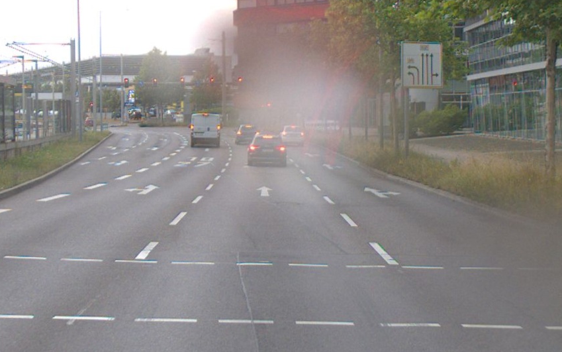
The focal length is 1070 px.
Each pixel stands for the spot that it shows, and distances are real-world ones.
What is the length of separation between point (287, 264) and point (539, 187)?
31.7 ft

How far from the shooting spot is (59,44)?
251 feet

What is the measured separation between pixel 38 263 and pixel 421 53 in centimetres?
3162

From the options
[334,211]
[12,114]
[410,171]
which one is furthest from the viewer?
[12,114]

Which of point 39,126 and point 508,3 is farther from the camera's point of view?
point 39,126

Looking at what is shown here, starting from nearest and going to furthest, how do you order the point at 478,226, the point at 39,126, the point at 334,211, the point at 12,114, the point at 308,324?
the point at 308,324, the point at 478,226, the point at 334,211, the point at 12,114, the point at 39,126

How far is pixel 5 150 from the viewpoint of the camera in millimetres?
43962

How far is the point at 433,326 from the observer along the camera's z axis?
9.17 metres

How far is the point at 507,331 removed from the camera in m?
8.89

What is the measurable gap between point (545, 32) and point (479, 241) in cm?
726

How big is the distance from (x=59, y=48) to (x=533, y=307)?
69.4m

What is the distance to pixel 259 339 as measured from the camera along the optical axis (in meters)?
8.37

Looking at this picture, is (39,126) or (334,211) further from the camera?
(39,126)

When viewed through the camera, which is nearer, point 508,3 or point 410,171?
point 508,3

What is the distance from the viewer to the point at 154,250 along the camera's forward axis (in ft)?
47.0

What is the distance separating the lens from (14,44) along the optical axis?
77024 mm

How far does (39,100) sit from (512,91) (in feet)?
97.5

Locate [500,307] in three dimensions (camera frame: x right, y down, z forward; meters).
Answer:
(2.10, 1.19, 10.34)

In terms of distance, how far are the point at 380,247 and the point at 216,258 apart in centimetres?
281

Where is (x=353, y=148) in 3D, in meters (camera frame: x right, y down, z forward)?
(4.17, -1.53, 61.88)

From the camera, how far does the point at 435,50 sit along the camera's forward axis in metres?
43.0

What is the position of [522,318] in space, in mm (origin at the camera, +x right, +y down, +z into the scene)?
(2162, 1210, 9694)

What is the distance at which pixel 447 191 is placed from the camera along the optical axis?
93.4 ft
